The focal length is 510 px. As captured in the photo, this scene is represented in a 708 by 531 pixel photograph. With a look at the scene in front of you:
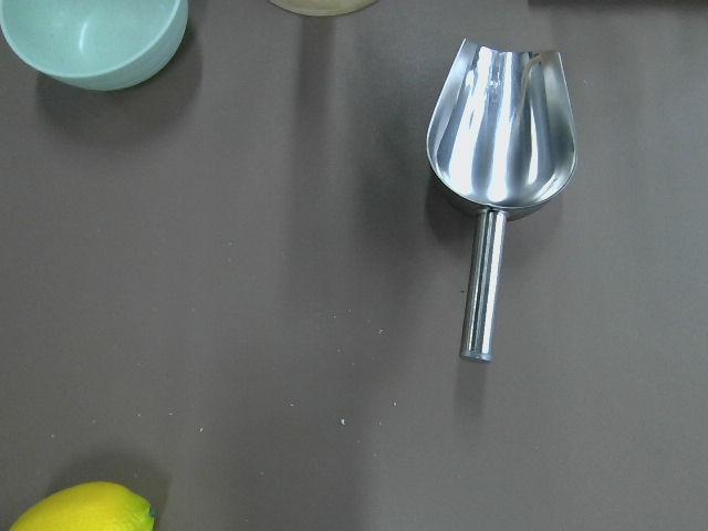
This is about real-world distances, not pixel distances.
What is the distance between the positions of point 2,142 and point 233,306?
0.234 m

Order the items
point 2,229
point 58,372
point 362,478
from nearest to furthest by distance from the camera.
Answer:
point 362,478 < point 58,372 < point 2,229

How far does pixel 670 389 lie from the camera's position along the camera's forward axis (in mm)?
338

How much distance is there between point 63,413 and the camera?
361mm

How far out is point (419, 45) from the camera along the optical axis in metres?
0.397

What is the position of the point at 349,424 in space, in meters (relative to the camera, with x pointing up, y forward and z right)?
(-0.109, 0.347, -0.004)

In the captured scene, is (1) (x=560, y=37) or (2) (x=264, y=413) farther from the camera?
(1) (x=560, y=37)

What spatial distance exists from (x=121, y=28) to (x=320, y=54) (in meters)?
0.164

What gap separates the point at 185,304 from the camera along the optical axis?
370 mm

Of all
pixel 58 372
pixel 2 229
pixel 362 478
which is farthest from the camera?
pixel 2 229

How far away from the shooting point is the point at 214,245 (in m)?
0.377

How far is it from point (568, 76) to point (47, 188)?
1.333 feet

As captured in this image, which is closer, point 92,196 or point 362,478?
point 362,478

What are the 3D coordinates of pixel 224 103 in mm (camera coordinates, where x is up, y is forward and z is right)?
(125, 398, -102)

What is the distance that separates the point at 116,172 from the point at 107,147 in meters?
0.022

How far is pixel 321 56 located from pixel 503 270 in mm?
216

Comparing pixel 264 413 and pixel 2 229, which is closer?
pixel 264 413

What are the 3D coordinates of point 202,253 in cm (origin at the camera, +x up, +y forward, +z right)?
(0.7, 37.6, -11.2)

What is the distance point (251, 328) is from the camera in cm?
36.3

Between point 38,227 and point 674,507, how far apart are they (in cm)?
48.5

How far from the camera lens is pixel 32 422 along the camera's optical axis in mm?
361

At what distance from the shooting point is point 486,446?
0.339 m

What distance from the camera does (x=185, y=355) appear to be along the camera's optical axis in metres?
0.363
